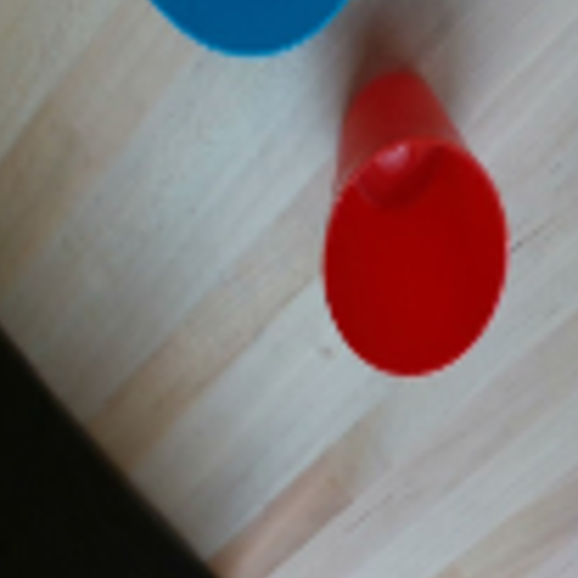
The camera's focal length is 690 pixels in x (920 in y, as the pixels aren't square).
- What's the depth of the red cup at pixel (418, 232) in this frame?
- It's 33cm away.
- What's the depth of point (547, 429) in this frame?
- It's 41cm away.
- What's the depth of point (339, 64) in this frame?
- It's 33cm away.
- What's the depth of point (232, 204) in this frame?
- It's 36cm away.
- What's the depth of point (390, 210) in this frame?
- It's 35cm away.
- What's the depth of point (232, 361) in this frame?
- It's 39cm away.
